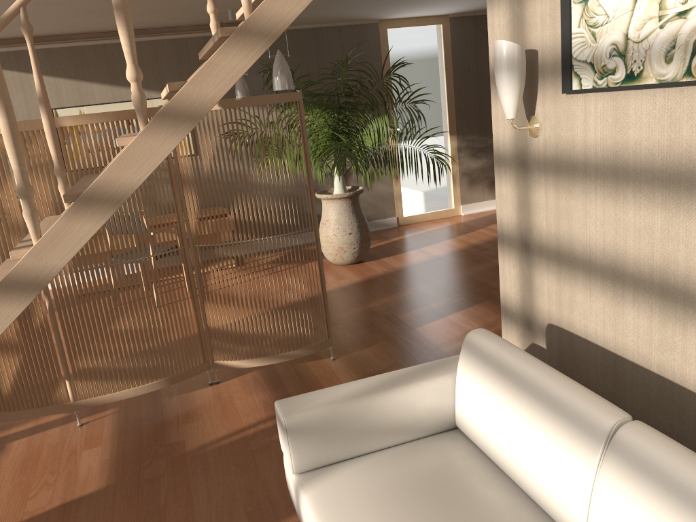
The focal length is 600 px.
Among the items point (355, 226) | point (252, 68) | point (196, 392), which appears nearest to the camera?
point (196, 392)

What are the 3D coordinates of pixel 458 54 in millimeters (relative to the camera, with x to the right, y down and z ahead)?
(1325, -2475, 7232)

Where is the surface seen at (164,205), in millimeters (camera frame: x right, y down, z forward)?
(-1991, -600, 6529)

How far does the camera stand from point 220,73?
213 cm

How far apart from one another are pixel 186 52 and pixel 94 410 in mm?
4121

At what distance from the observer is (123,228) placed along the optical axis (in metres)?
3.20

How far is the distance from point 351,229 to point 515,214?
3.35 meters

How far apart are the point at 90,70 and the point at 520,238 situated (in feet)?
17.0

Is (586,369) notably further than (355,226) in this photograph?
No

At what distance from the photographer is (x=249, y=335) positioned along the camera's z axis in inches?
173

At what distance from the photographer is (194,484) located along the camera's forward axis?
2675 millimetres

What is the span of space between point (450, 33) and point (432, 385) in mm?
5976

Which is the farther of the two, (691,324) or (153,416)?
(153,416)

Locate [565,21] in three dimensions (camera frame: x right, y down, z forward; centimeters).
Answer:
(70, -78, 195)

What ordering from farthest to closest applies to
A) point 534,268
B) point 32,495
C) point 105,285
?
point 105,285 → point 32,495 → point 534,268

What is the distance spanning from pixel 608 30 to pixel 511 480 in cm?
138

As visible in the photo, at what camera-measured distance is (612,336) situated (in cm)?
204

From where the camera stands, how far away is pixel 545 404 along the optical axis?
1.69 m

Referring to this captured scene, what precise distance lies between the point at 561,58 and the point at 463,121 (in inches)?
220

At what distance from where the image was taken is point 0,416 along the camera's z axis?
3.25 m

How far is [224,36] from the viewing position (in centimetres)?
217

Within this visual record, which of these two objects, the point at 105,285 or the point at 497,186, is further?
the point at 105,285

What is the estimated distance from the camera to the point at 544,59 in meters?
2.11
